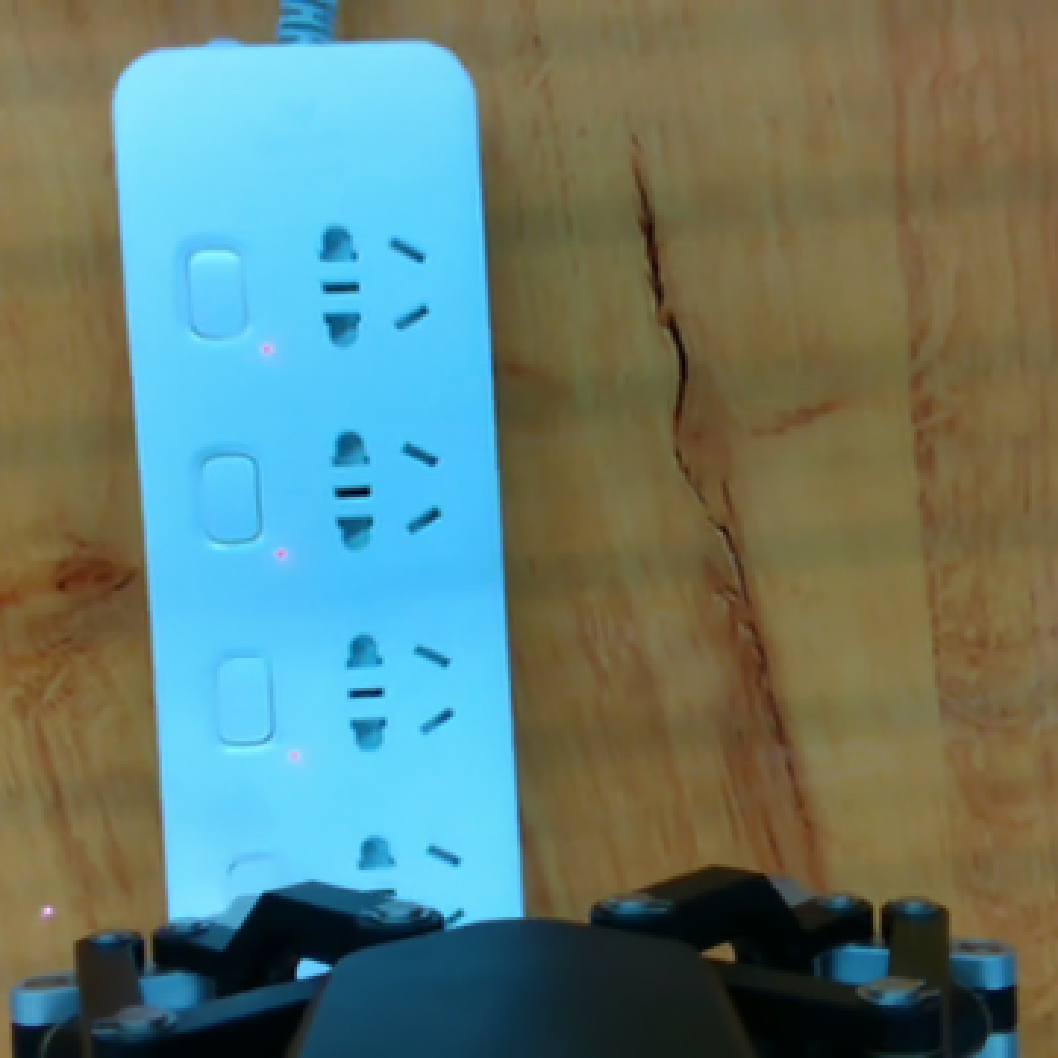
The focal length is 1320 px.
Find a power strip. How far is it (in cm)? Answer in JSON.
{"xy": [295, 148], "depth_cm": 27.3}
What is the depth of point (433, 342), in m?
0.276
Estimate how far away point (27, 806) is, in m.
0.303
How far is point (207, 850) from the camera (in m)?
0.276
